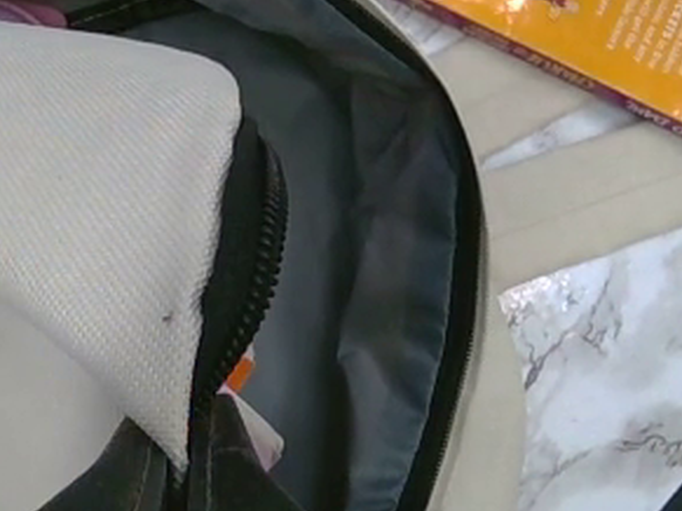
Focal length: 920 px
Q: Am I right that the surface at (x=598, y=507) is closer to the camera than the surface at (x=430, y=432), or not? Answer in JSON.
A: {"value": false}
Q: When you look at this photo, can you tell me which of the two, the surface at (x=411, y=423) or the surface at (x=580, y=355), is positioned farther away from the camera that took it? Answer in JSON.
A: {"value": "surface at (x=580, y=355)"}
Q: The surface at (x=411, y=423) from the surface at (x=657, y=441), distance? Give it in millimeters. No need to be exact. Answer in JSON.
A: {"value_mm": 130}
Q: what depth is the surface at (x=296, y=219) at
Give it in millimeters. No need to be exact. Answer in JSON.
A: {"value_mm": 365}
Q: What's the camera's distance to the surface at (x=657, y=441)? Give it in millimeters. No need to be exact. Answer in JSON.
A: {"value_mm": 398}
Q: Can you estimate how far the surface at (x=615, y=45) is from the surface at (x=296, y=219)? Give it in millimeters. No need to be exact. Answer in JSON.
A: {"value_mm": 144}
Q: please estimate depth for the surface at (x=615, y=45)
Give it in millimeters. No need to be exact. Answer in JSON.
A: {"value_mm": 381}
